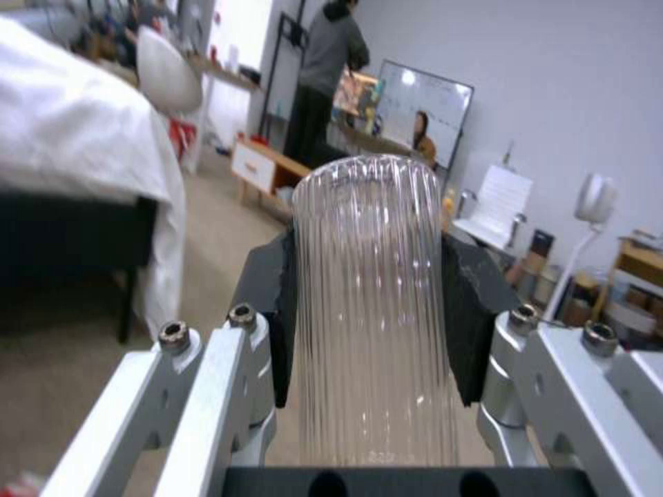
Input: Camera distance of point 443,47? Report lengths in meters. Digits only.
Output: 4.59
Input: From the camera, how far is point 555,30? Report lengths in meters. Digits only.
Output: 3.83
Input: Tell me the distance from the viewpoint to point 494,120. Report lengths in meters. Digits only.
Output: 4.20
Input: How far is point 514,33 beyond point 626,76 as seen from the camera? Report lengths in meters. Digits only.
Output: 0.62
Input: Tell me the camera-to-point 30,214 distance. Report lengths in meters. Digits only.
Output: 0.72
